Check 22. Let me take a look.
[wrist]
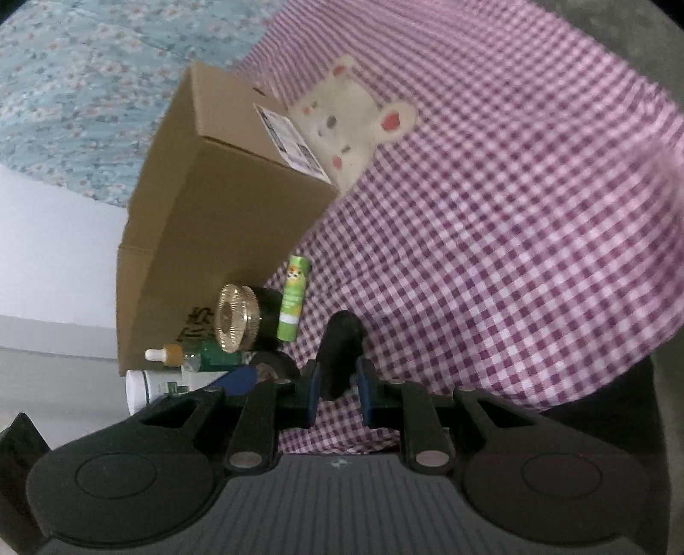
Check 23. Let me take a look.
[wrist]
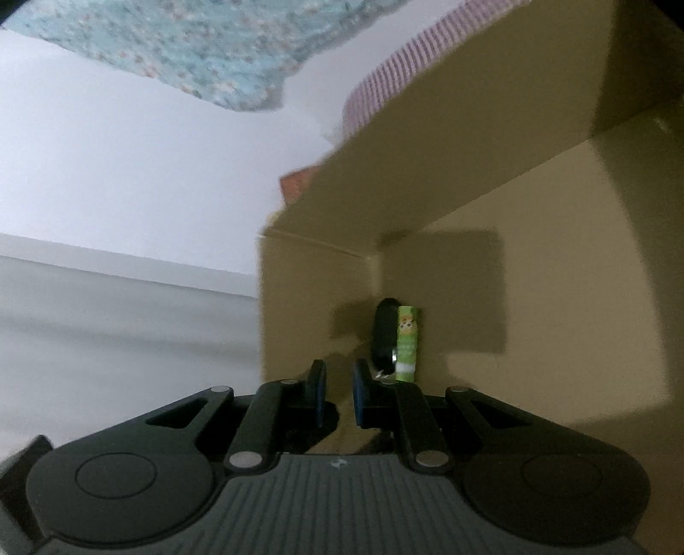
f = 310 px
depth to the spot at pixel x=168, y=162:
658 millimetres
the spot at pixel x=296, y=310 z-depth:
234 millimetres
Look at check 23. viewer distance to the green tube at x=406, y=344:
236 millimetres
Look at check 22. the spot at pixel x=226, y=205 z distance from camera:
174 millimetres
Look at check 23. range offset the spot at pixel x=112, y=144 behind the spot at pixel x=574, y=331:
422 millimetres
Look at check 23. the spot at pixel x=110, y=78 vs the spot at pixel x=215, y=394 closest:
the spot at pixel x=215, y=394
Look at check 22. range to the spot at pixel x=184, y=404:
74 millimetres
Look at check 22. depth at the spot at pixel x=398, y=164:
193 millimetres
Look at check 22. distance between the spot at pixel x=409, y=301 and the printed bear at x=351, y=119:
154 millimetres
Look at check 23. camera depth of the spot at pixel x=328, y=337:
246 millimetres
